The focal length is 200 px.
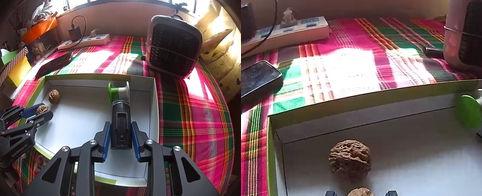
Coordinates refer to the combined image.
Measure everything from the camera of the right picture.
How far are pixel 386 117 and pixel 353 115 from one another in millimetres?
31

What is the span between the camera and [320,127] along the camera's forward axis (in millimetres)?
160

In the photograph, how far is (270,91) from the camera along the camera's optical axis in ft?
0.722

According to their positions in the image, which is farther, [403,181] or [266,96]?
[266,96]

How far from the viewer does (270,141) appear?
12.5cm

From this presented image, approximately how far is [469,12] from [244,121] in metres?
0.294

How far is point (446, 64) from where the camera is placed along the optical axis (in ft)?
0.932

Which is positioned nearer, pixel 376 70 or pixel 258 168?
pixel 258 168

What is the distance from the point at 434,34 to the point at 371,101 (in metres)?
0.315

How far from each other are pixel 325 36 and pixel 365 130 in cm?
23.0

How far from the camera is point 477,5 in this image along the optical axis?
209mm

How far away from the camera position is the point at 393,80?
23.7 cm

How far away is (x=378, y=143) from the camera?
0.524 feet

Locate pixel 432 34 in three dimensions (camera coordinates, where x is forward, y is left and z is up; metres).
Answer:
(0.396, -0.148, 0.142)

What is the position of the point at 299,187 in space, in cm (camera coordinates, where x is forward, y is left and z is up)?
(12.7, 4.5, -6.2)

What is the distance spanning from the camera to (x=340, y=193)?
4.90 inches

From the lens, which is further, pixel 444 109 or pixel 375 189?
pixel 444 109
